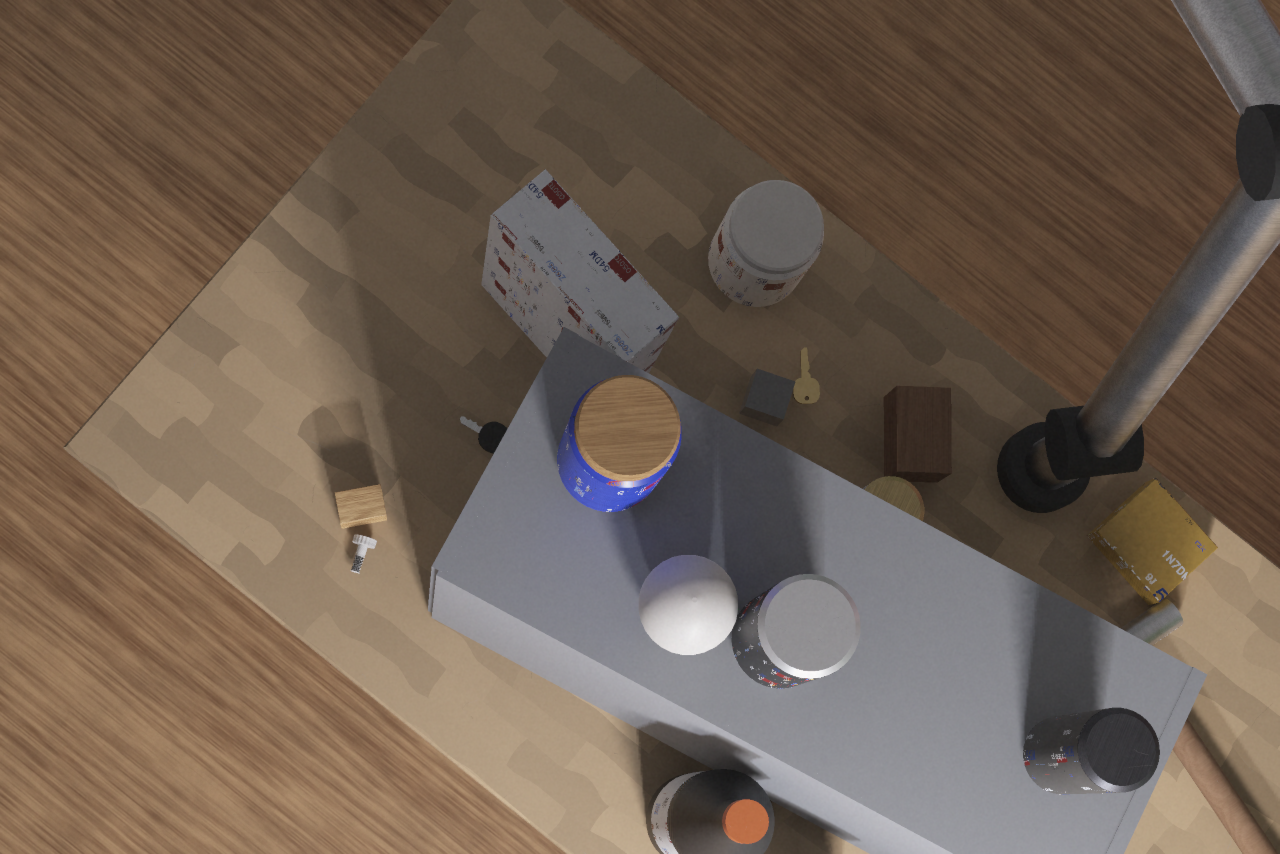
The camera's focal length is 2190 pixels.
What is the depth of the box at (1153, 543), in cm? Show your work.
Actual size ≈ 8.1 cm
Edges: (1120, 505), (1184, 578)
Size in pixels = sqrt((1184 - 1120)^2 + (578 - 505)^2) = 97 px
Distance = focal length * actual size / size in pixels = 2190 * 8.1 / 97 = 182.9 cm
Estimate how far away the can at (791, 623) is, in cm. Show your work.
Actual size ≈ 6.3 cm
Edges: (773, 586), (818, 677)
Size in pixels = sqrt((818 - 773)^2 + (677 - 586)^2) = 102 px
Distance = focal length * actual size / size in pixels = 2190 * 6.3 / 102 = 135.3 cm
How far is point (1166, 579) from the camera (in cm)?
184.5
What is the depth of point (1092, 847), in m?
1.497
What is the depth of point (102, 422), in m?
1.806
